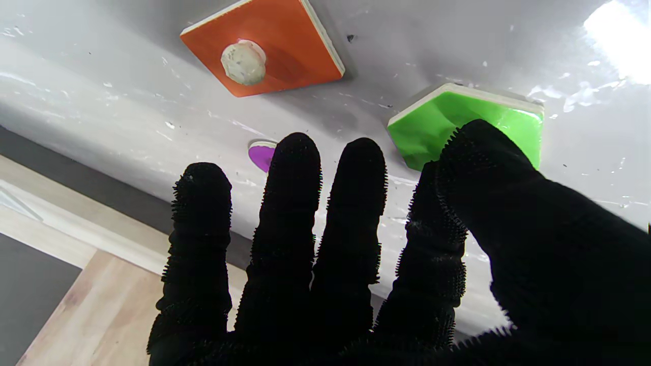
Operator: Compute the depth of the spot at x=136, y=298 in camera coordinates. In mm, please. Tell me briefly.
Robot: Depth: 442 millimeters.
Operator: Compute the depth of the spot at x=283, y=123 in camera coordinates. In mm, please. Tell me briefly.
Robot: Depth: 128 millimeters.
Operator: Compute the depth of the spot at x=308, y=114 in camera coordinates. In mm, please. Tell me briefly.
Robot: Depth: 115 millimeters.
Operator: Compute the depth of the spot at x=349, y=74 in camera coordinates. In mm, please. Tell me briefly.
Robot: Depth: 89 millimeters.
Operator: Compute the depth of the spot at x=105, y=97 in camera coordinates. In mm, please. Tell me briefly.
Robot: Depth: 177 millimeters.
Operator: Compute the depth of the spot at x=571, y=90 in camera coordinates. In mm, please. Tell me briefly.
Robot: Depth: 67 millimeters.
Operator: Give me the depth of the spot at x=414, y=86. In mm, please. Tell me briefly.
Robot: Estimated at 83 millimeters.
